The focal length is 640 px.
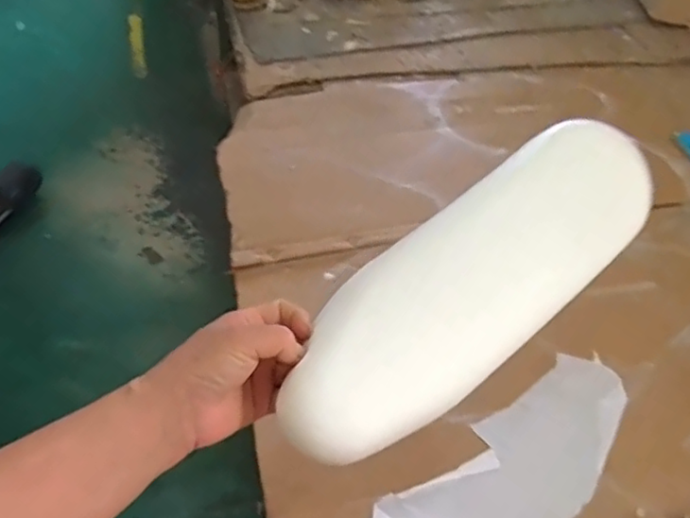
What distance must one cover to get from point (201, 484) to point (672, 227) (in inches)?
40.61

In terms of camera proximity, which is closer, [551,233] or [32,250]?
[551,233]

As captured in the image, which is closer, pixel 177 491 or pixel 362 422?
pixel 362 422

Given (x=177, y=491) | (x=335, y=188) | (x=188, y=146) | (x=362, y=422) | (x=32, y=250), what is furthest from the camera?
(x=188, y=146)

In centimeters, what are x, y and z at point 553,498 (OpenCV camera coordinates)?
(20.3, 23.4, 62.8)

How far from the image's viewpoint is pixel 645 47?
3.962 ft

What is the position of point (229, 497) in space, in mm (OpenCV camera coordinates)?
(-243, 502, 1352)

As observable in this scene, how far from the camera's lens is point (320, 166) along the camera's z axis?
0.936 metres

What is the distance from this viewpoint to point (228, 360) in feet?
1.354

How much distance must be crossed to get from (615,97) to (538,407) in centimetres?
63.4

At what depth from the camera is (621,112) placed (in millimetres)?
1062

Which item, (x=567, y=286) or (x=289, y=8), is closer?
(x=567, y=286)

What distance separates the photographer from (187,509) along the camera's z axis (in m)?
1.348

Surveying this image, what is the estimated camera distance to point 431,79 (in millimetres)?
1088

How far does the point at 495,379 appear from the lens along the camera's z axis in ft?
2.385

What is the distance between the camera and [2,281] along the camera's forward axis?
1.735m

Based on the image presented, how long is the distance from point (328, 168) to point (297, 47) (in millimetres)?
314

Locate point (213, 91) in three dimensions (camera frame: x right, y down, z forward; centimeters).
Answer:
(-42.6, -54.2, 208.0)

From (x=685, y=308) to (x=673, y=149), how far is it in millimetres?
313

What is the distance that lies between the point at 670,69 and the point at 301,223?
782mm

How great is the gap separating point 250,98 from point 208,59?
115.2 cm

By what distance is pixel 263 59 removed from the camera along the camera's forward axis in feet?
3.583

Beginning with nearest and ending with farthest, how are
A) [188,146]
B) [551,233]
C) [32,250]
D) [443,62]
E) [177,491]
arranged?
[551,233]
[443,62]
[177,491]
[32,250]
[188,146]
